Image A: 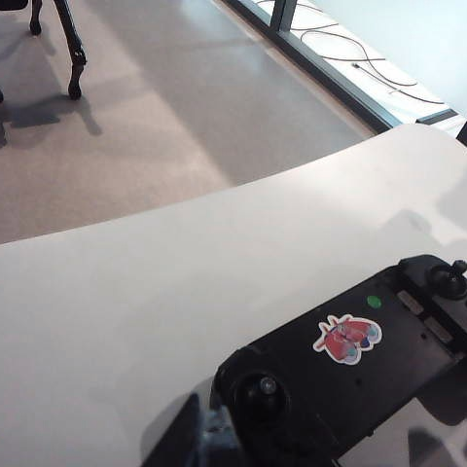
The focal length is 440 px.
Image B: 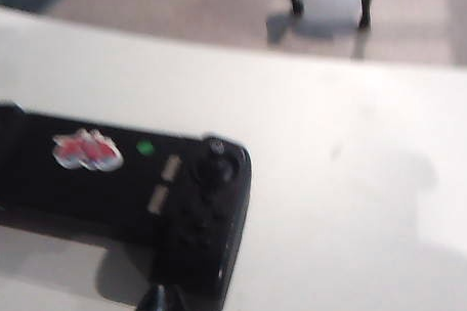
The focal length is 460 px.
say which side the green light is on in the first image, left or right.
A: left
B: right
B: right

